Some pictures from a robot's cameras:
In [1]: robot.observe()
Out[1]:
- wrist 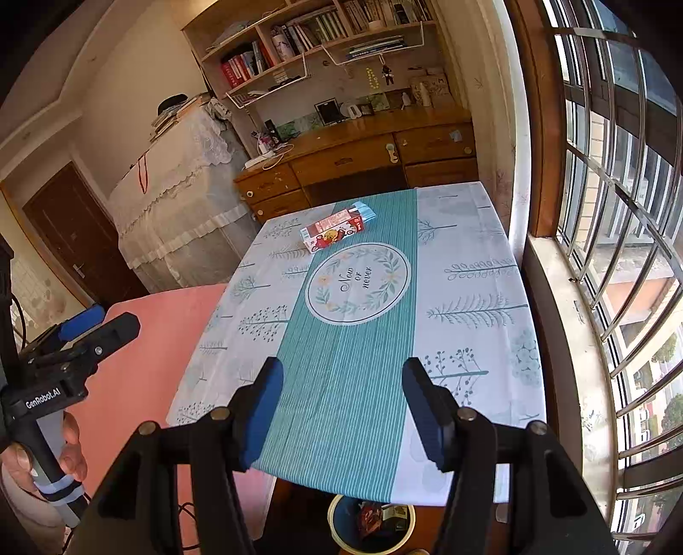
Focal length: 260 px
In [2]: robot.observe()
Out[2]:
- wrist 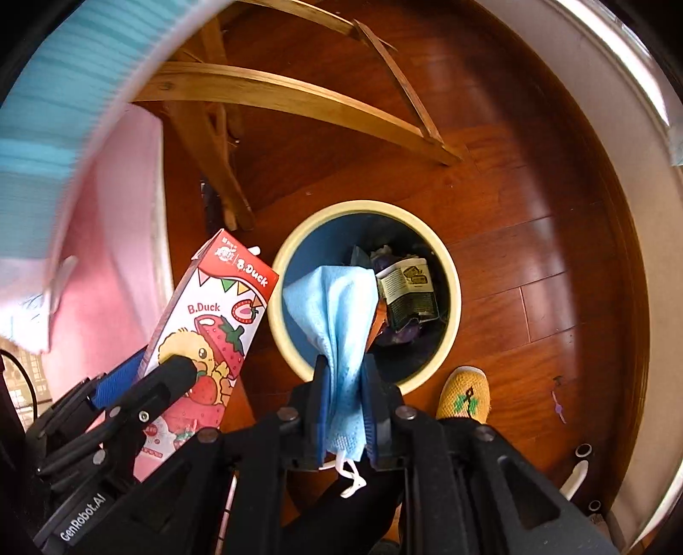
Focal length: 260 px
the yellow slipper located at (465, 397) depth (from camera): 43.5 cm.
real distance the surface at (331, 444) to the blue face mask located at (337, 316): 5.8 cm.
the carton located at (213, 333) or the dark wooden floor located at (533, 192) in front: The carton.
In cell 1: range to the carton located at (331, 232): 55.1 cm.
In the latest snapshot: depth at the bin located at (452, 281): 26.3 cm.
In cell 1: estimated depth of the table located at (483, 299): 36.2 cm.
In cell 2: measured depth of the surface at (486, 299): 46.1 cm.
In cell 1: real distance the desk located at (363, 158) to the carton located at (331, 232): 65.5 cm.
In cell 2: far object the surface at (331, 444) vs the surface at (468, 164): The surface at (468, 164).
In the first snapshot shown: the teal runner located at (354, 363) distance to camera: 37.5 cm.
